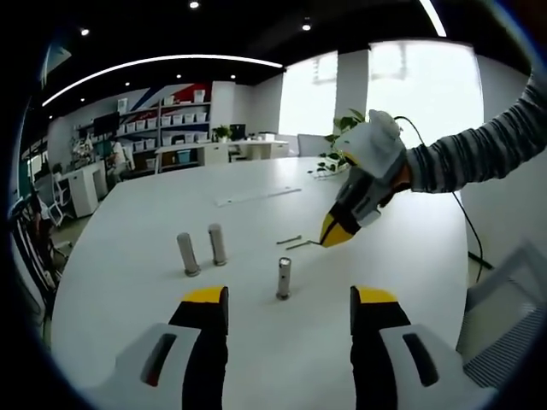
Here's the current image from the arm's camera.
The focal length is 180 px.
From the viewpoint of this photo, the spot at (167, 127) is 148.4 inches away.
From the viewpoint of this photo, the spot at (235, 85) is 180.8 inches away.
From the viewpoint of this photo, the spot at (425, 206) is 23.5 inches away.
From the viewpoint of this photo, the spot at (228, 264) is 10.6 inches away.
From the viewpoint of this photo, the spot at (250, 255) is 11.6 inches away.
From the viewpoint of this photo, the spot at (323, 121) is 127.3 inches away.
